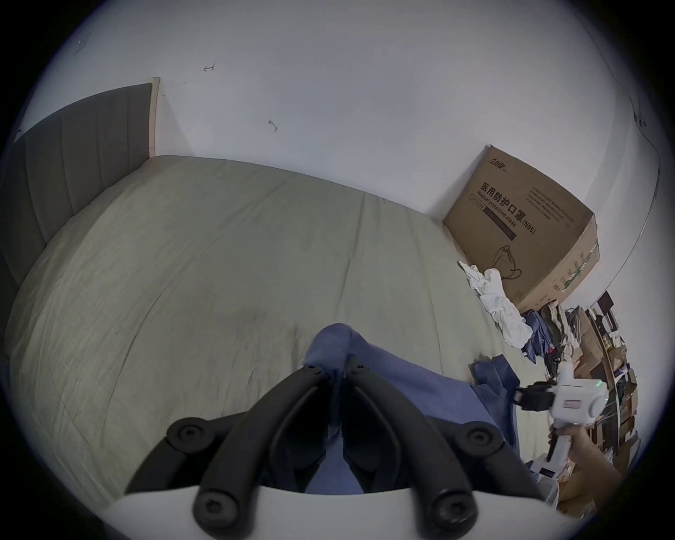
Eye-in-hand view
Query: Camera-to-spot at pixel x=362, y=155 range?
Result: 727 millimetres
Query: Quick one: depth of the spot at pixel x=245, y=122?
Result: 585 millimetres
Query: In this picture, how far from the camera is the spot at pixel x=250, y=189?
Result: 526 millimetres
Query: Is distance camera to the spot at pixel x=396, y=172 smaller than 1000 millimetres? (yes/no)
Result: yes
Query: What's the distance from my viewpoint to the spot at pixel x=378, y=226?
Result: 614 millimetres
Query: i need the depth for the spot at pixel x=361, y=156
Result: 732 millimetres
